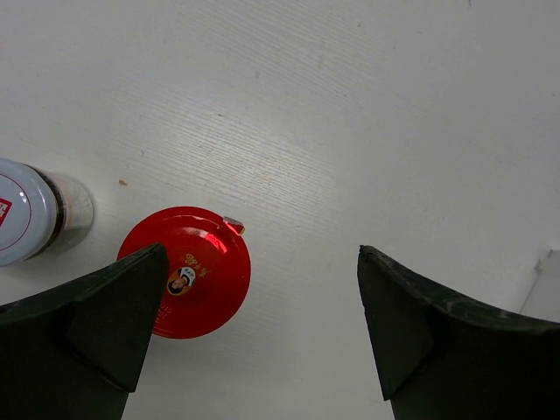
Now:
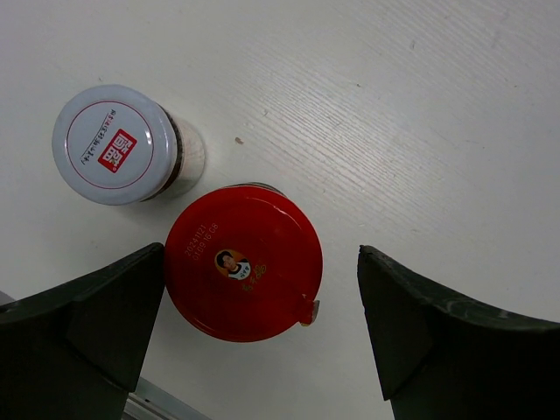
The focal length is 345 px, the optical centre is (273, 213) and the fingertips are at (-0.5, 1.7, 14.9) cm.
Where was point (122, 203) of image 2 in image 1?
[6, 264]
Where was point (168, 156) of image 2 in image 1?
[47, 210]
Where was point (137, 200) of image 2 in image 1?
[23, 258]
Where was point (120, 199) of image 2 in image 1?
[3, 260]
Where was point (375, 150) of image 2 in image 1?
[247, 166]
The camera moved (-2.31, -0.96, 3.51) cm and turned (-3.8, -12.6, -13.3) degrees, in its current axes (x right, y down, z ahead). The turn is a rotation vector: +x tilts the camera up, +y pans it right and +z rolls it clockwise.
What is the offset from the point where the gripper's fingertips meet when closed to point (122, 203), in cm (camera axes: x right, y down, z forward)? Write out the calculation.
Match in image 1: (6, 264)
Lens distortion: small
With the camera's turn undone = (6, 264) rotated by (3.8, 12.6, 13.3) degrees = (110, 189)
Shift in y = 189 − 203 = -14 px
Pixels from centre = 189 − 213 = -24 px
Depth = (focal length × move down − pixels from centre × move ahead) / shift = (345 × (-0.96) − (-24) × 3.51) / (-14) = (-331.2 − (-84.24)) / (-14) = -246.96 / (-14) = 17.6 cm
Right of the camera = (x − centre x) × depth / focal length = (122 − 273) × 17.6 / 345 = -7.7 cm
Down from the camera = (y − centre y) × depth / focal length = (203 − 213) × 17.6 / 345 = -0.5 cm
Offset = (right, down, depth) − fingertips = (-7.7, -0.5, 17.6) − (-0.5, 1.7, 14.9) = (-7.2, -2.2, 2.7) cm
Would closing now pinch that exact spot? no
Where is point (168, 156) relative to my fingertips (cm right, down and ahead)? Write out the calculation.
Match in image 1: (47, 210)
Lens distortion: small, but there's too little parallax to triangulate reliably
Depth ≈ 17.5 cm
Right of the camera = (x − centre x) × depth / focal length = (168 − 273) × 17.5 / 345 = -5.3 cm
Down from the camera = (y − centre y) × depth / focal length = (156 − 213) × 17.5 / 345 = -2.9 cm
Offset = (right, down, depth) − fingertips = (-5.3, -2.9, 17.5) − (-0.5, 1.7, 14.9) = (-4.8, -4.6, 2.6) cm
Would closing now pinch that exact spot? no
